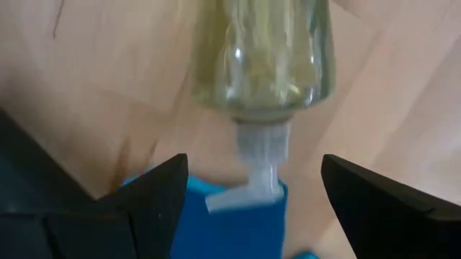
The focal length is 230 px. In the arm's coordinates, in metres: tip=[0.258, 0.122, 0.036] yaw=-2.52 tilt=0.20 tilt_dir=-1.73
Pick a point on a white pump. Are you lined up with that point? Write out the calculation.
White pump: at (253, 179)
Where the gripper would land: (238, 145)
Offset right in the picture ~ 0.010 m
Offset up in the picture ~ -0.023 m
Picture right, in the arm's axes = (cos(yaw), sin(yaw)) = (cos(-2.52), sin(-2.52)) = (-0.813, -0.582)
Picture up, in the arm's axes = (-sin(yaw), cos(yaw)) = (0.582, -0.813)
Move = offset right * picture right + offset up * picture up = 0.010 * (-0.813, -0.582) + (-0.023) * (0.582, -0.813) = (-0.022, 0.013) m
Goal = tip + move = (0.258, 0.122) + (-0.022, 0.013) = (0.236, 0.135) m
Distance to move = sqrt((-0.022)**2 + 0.013**2) = 0.026 m
Lined up (within 0.02 m)? 0.026 >= 0.02, so no
